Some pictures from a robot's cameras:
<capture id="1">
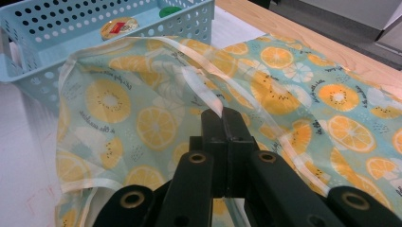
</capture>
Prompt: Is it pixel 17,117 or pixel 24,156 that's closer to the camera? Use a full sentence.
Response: Between pixel 17,117 and pixel 24,156, the one that comes first in depth is pixel 24,156.

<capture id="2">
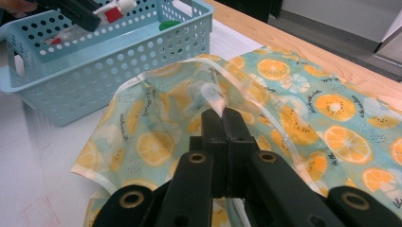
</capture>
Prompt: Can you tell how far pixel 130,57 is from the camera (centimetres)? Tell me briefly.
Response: In camera coordinates, pixel 130,57 has a depth of 28.0 cm.

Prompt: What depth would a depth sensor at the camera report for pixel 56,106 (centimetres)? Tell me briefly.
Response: The range from the camera to pixel 56,106 is 26.8 cm.

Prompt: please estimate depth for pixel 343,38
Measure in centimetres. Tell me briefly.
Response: Pixel 343,38 is at a depth of 142.4 cm.

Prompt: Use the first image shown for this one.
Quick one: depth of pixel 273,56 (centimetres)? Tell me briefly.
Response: From the lens, pixel 273,56 is about 32.6 cm away.

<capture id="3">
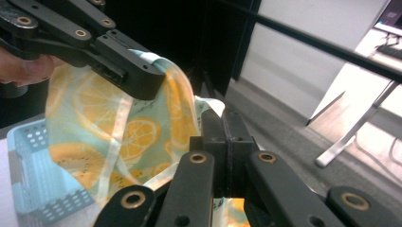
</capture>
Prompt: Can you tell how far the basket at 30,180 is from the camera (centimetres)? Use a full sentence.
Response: The basket at 30,180 has a depth from the camera of 39.2 cm.

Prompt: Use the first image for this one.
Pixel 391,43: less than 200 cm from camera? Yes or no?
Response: yes

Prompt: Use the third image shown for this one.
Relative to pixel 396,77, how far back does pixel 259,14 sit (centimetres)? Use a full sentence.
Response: The depth of pixel 259,14 exceeds that of pixel 396,77 by 31.7 cm.

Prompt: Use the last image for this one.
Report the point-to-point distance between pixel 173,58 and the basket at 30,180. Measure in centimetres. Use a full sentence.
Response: A string stretched from pixel 173,58 to the basket at 30,180 would measure 125.3 cm.

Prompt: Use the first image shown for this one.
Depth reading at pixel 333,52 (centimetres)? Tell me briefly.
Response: Pixel 333,52 lies at roughly 36.0 cm from the camera.

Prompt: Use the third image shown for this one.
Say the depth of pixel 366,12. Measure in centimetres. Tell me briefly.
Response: Pixel 366,12 lies at roughly 108.9 cm from the camera.

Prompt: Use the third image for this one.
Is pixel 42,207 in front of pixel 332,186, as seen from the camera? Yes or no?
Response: yes

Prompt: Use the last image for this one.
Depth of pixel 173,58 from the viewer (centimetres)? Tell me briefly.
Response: From the lens, pixel 173,58 is about 151.7 cm away.

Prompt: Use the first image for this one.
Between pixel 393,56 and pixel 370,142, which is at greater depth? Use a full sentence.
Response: Of pixel 393,56 and pixel 370,142, the more distant from the viewpoint is pixel 393,56.

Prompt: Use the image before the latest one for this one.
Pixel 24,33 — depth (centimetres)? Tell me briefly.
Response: Measured from the camera, pixel 24,33 is 35.6 cm away.

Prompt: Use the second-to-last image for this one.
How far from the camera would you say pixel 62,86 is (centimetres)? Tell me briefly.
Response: The picture puts pixel 62,86 at a depth of 25.3 cm.

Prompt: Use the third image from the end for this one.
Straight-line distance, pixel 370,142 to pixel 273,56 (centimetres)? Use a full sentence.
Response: The segment joining pixel 370,142 and pixel 273,56 has a length of 17.3 cm.

